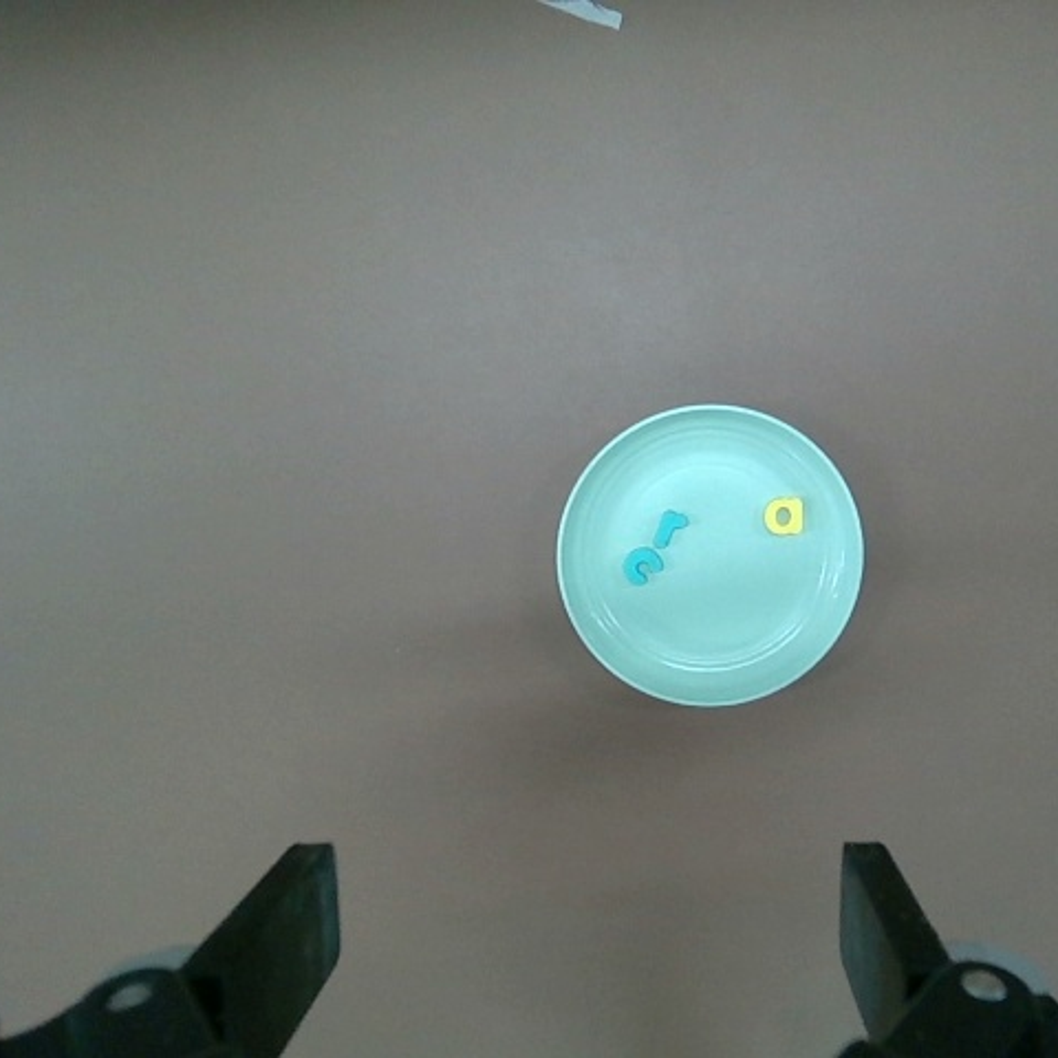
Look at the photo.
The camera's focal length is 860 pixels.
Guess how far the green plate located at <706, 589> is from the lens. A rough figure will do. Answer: 57 centimetres, roughly.
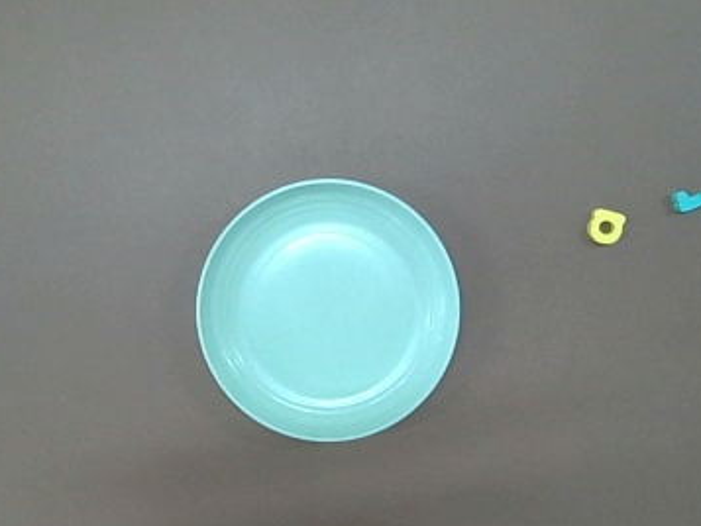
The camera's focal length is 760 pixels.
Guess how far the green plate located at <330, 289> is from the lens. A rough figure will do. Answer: 59 centimetres, roughly.
